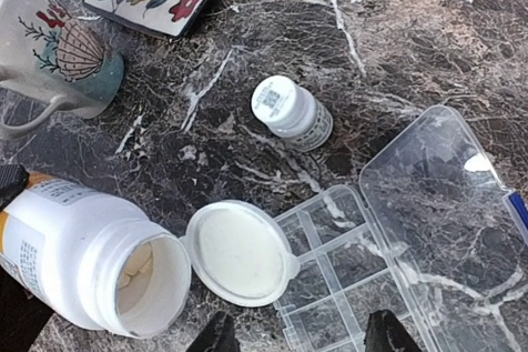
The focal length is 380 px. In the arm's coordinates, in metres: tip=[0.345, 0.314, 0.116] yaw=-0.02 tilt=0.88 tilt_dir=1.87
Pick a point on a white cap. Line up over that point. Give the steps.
White cap: pixel (239, 250)
Going straight down, the gripper lands at: (373, 303)
Gap right in the image ≈ -0.027 m
Gap up in the image ≈ 0.023 m
Image right, in the arm's axes = (cos(yaw), sin(yaw)) = (cos(-0.02), sin(-0.02)) = (1.000, -0.020)
Image up, in the arm's axes = (-sin(yaw), cos(yaw)) = (0.020, 1.000)
Move = gap right × image right + gap up × image up = -0.027 × (1.000, -0.020) + 0.023 × (0.020, 1.000) = (-0.027, 0.024) m
New position = tip + move = (0.345, 0.314) + (-0.027, 0.024) = (0.318, 0.338) m
Length of the move = √((-0.027)² + 0.024²) = 0.036 m
Lined up to begin with (within 0.02 m)? 0.036 ≥ 0.02, so no
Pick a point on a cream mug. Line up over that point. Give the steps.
Cream mug: pixel (21, 42)
Going straight down, the gripper lands at: (373, 303)
Gap right in the image ≈ -0.215 m
Gap up in the image ≈ 0.157 m
Image right, in the arm's axes = (cos(yaw), sin(yaw)) = (cos(-0.02), sin(-0.02)) = (1.000, -0.020)
Image up, in the arm's axes = (-sin(yaw), cos(yaw)) = (0.020, 1.000)
Move = gap right × image right + gap up × image up = -0.215 × (1.000, -0.020) + 0.157 × (0.020, 1.000) = (-0.212, 0.161) m
New position = tip + move = (0.345, 0.314) + (-0.212, 0.161) = (0.133, 0.475) m
Length of the move = √((-0.212)² + 0.161²) = 0.266 m
Lined up to begin with (within 0.02 m)? 0.266 ≥ 0.02, so no
